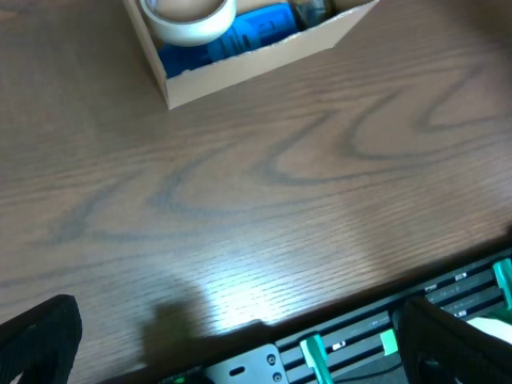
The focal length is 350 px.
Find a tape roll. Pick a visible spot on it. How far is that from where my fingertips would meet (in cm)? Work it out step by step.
Where the fingertips would meet: at (233, 316), depth ≈ 9.5 cm
Tape roll: at (189, 33), depth ≈ 31.3 cm
Ahead = object depth − fingertip depth = 31.3 − 9.5 = 21.8 cm
Right of the fingertips ≈ -4.2 cm
Down from the fingertips ≈ -17.9 cm
Distance = √(ahead² + right² + down²) = √(21.8² + (-4.2)² + (-17.9)²) = 28.5 cm
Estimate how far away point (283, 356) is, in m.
0.350
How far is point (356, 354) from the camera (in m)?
0.363
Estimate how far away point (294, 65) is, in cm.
37.5
